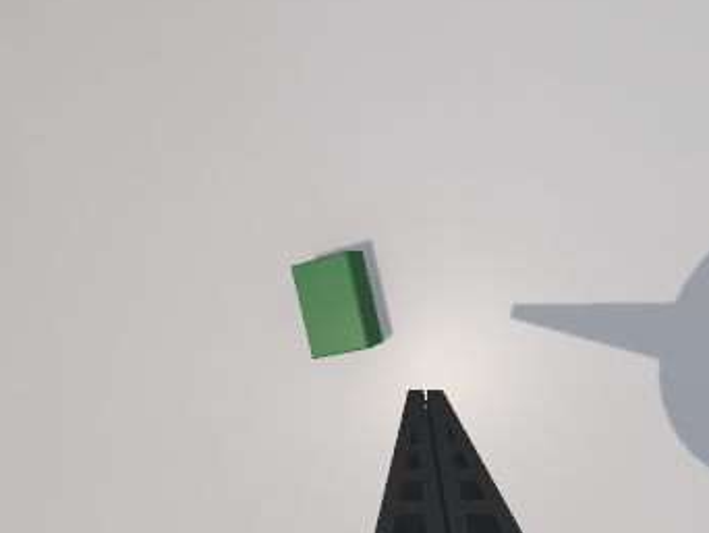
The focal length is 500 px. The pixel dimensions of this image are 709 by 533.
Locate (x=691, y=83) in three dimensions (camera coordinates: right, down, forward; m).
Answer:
(0.110, -0.059, 0.167)

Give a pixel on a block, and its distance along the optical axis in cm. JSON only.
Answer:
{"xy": [336, 303], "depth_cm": 20.5}

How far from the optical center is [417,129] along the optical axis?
20.7cm

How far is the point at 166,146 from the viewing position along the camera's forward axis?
0.855ft

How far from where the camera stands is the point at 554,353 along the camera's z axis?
186mm

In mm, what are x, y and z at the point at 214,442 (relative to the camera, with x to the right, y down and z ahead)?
(-72, 91, 256)

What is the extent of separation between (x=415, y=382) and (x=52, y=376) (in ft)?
0.746

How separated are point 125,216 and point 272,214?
0.298ft

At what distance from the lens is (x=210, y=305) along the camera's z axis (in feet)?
0.831

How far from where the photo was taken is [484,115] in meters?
0.195

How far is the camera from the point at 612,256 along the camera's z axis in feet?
0.581

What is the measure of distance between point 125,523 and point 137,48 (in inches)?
10.13

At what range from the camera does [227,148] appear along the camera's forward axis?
0.246 m

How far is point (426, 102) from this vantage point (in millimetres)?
205
